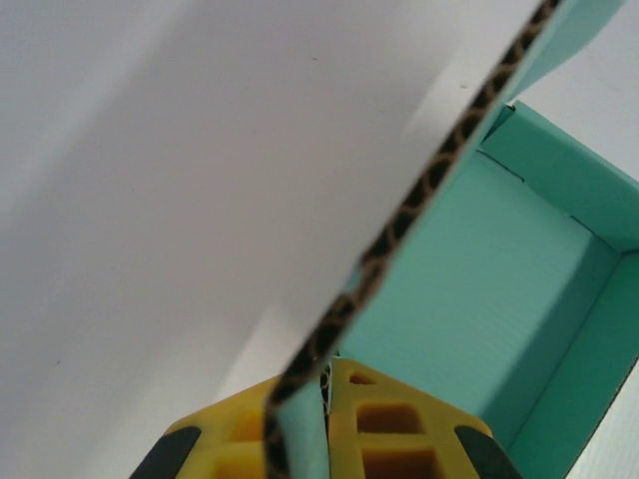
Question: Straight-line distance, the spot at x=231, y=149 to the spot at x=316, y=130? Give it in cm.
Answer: Around 5.1 centimetres.

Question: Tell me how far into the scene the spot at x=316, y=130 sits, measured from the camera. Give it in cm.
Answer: Around 23.1 centimetres.

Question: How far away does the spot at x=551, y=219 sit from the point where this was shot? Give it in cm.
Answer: Around 21.8 centimetres.

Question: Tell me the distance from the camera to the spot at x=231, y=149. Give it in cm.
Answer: Around 22.6 centimetres.

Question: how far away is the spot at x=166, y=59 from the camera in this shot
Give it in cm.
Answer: Around 23.8 centimetres.

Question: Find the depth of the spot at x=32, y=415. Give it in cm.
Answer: Around 19.1 centimetres.

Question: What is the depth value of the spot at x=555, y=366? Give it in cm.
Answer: Around 20.3 centimetres.

